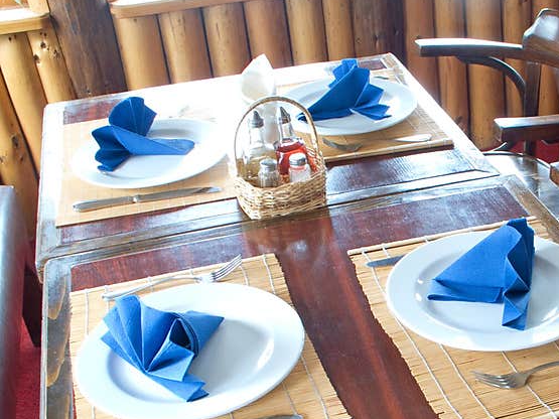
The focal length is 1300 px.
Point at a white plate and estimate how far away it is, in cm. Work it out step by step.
Position in the image: (219, 364)
Endpoints: (84, 394), (301, 323)
Span in the image = sqrt((301 - 84)^2 + (394 - 323)^2) = 228 px
Real span: about 24.6 cm
Depth = focal length * real span / span in the image = 1300 * 24.6 / 228 = 140.3 cm
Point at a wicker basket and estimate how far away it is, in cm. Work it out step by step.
Position in the image: (283, 191)
Endpoints: (276, 216), (293, 100)
Span in the image = sqrt((293 - 276)^2 + (216 - 100)^2) = 117 px
Real span: about 15.4 cm
Depth = focal length * real span / span in the image = 1300 * 15.4 / 117 = 171.1 cm
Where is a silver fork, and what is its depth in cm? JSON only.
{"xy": [532, 371], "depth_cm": 139.7}
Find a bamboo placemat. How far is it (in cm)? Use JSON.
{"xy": [545, 387], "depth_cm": 137.8}
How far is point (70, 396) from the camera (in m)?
1.40
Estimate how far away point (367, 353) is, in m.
1.45
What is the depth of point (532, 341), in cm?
140.8
